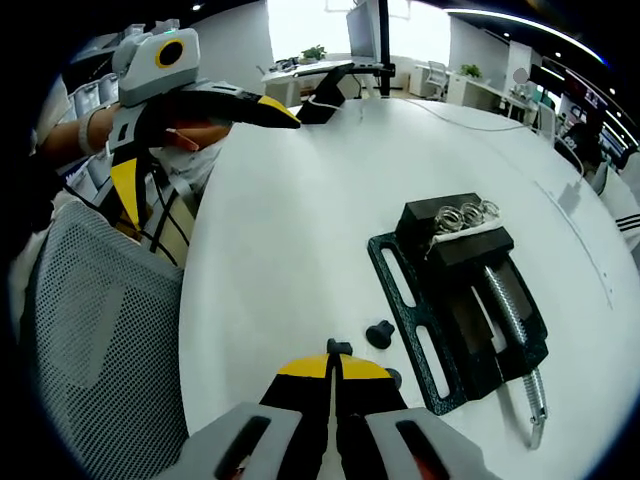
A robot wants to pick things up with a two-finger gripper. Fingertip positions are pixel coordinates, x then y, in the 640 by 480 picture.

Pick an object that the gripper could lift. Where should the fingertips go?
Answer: [[355, 318], [405, 348]]

